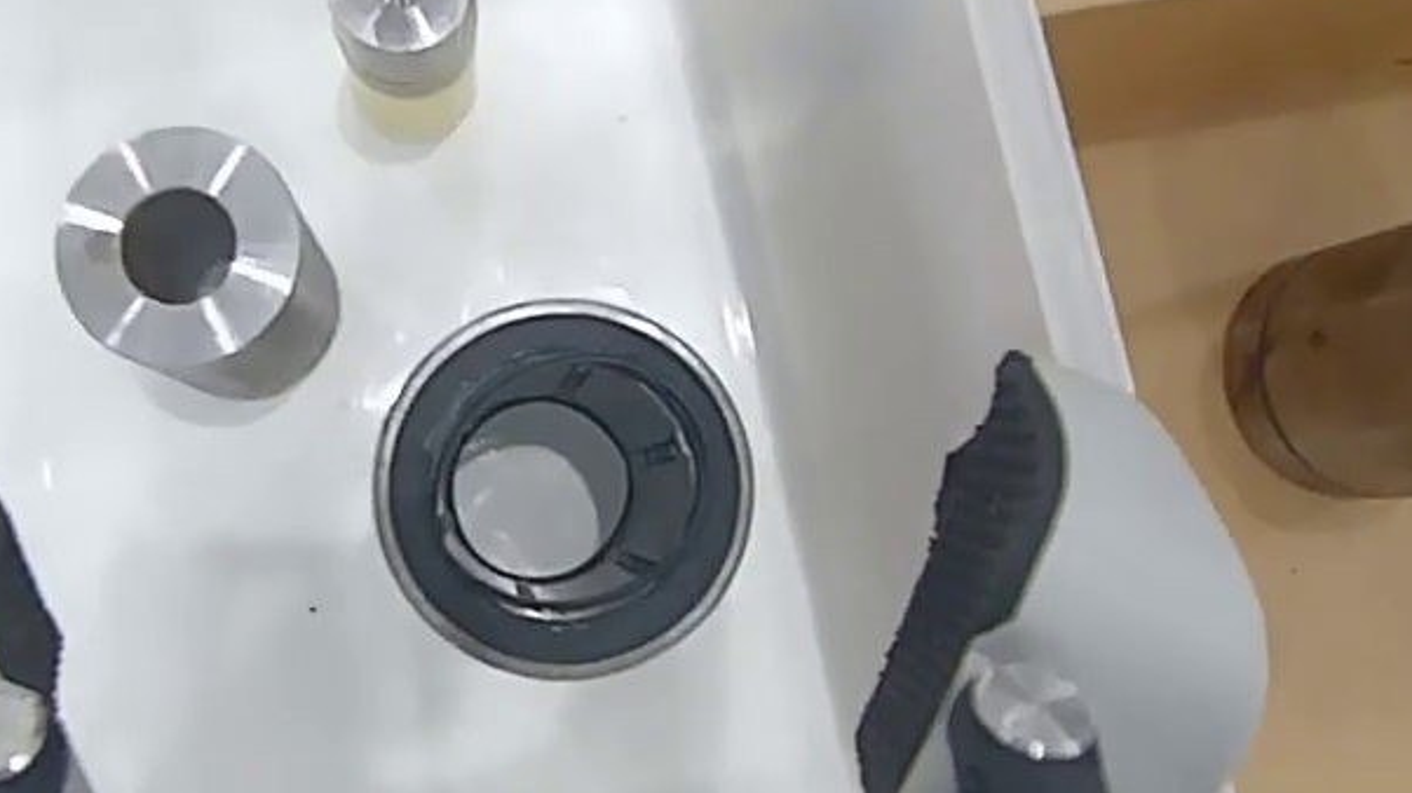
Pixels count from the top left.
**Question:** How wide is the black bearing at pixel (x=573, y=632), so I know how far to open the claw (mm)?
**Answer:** The real-world width of the black bearing at pixel (x=573, y=632) is close to 50 mm.

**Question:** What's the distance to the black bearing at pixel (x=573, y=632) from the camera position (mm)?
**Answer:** Relative to the camera, the black bearing at pixel (x=573, y=632) sits at a depth of 149 mm.

